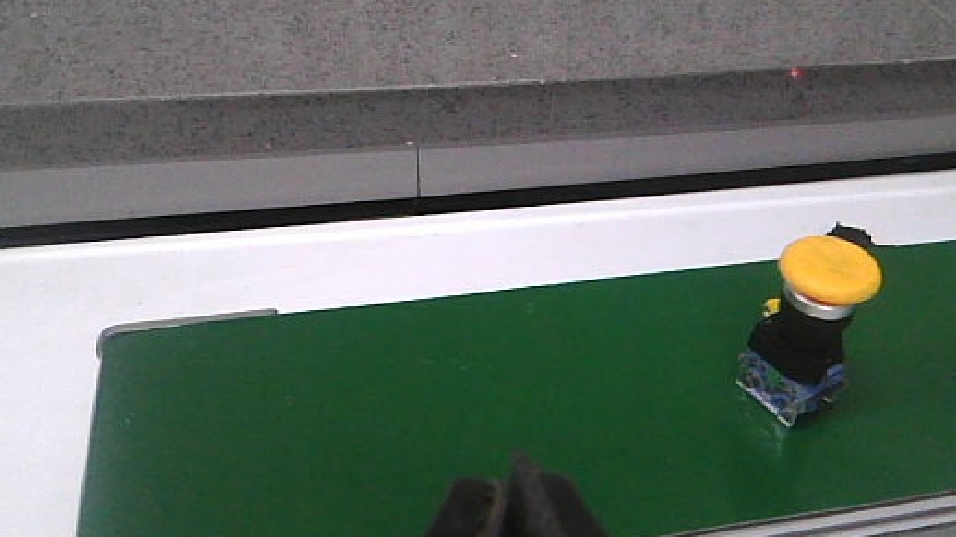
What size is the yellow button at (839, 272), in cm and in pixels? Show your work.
Actual span ≈ 3.7 cm
Edge pixels: (783, 254), (879, 286)
Span in pixels = √((879 - 783)² + (286 - 254)²) = 101 px
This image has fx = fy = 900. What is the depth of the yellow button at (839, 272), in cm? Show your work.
Distance = focal length × actual span / span in pixels = 900 × 3.7 / 101 = 33.0 cm
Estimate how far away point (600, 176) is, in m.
0.612
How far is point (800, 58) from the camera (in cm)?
57.1
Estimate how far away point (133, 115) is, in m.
0.504
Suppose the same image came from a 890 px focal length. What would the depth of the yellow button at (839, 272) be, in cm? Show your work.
Distance = focal length × actual span / span in pixels = 890 × 3.7 / 101 = 32.6 cm
